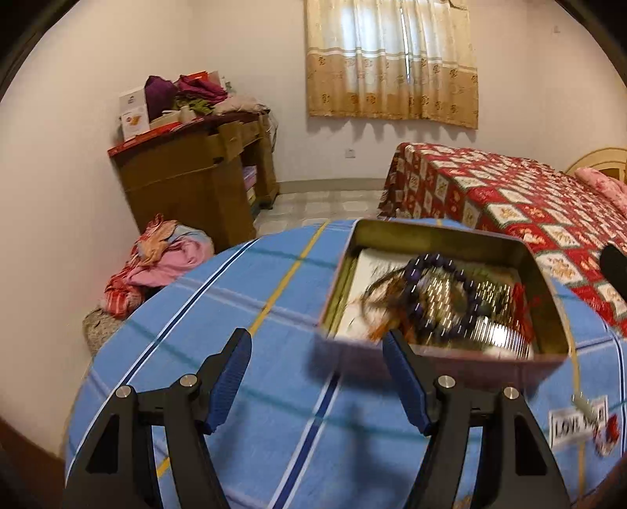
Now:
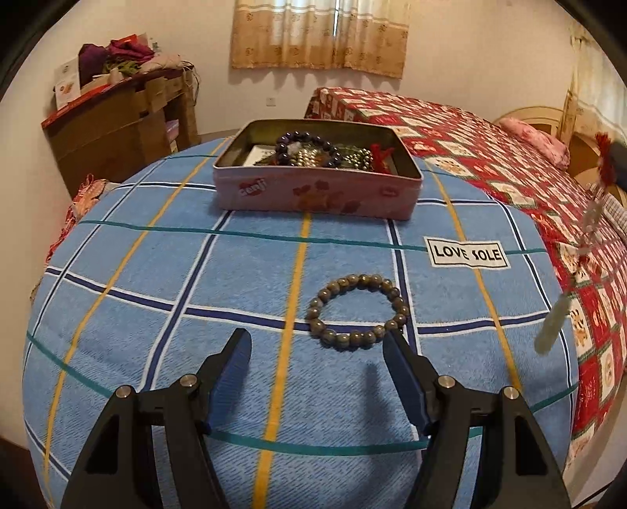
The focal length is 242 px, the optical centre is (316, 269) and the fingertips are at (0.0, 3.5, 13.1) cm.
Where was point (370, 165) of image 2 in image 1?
[508, 310]
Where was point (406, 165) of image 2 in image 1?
[549, 321]
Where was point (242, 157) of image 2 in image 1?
[349, 276]
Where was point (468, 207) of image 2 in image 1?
[590, 354]
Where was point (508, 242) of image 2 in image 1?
[613, 394]
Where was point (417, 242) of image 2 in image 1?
[543, 421]
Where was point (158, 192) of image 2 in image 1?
[235, 316]
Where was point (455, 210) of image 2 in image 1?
[579, 362]
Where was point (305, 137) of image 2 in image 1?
[435, 263]
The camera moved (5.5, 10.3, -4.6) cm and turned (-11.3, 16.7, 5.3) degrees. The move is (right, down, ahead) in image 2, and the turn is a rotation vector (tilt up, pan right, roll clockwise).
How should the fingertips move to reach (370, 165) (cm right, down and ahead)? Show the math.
Same point in image 1: (508, 310)
Lens distortion: too large to triangulate
Depth ≈ 24.9 cm
Right of the camera ≈ 6.1 cm
Down from the camera ≈ -11.7 cm
From the fingertips = (right, down, depth) - fingertips = (6.1, -11.7, 24.9) - (0.0, 3.5, 13.1) = (6.1, -15.2, 11.8) cm
If I closed now, would that point be between the fingertips? no
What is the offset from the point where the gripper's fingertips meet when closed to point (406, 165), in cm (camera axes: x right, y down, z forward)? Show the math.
Same point in image 1: (549, 321)
Lens distortion: too large to triangulate
Depth ≈ 23.6 cm
Right of the camera ≈ 10.0 cm
Down from the camera ≈ -11.6 cm
From the fingertips = (right, down, depth) - fingertips = (10.0, -11.6, 23.6) - (0.0, 3.5, 13.1) = (10.0, -15.1, 10.5) cm
If I closed now, would that point be between the fingertips? no
